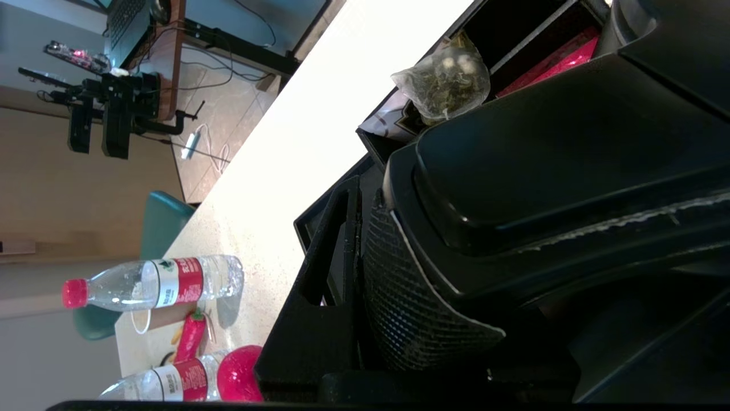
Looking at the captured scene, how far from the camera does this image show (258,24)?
1.509m

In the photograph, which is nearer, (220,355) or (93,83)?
(220,355)

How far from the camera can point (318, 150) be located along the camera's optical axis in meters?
0.465

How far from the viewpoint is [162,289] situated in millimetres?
480

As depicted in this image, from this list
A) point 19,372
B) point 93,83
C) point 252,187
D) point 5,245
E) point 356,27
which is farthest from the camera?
point 5,245

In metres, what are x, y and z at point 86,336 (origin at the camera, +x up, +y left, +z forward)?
(-0.407, 0.907, 1.185)

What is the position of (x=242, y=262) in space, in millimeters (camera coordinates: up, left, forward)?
(-80, 192, 571)

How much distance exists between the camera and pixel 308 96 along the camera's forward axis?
483mm

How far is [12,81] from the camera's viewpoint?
2445 mm

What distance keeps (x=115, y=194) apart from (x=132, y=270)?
7.883 ft

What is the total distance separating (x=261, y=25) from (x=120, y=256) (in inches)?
64.92

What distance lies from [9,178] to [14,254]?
49.6cm

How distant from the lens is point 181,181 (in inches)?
109.08

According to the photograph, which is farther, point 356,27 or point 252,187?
point 252,187

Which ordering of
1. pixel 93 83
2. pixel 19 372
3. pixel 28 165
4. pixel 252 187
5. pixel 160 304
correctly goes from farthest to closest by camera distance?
pixel 28 165 → pixel 19 372 → pixel 93 83 → pixel 252 187 → pixel 160 304

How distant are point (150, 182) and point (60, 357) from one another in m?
1.260

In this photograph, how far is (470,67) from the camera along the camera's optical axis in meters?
0.220

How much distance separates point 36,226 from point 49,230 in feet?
0.199

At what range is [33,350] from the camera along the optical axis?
5.685 feet

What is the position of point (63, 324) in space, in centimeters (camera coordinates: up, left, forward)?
(-57.9, 154.3, 186.4)

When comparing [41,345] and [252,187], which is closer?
[252,187]

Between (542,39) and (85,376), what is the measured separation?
7.712ft

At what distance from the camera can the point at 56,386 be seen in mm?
1707
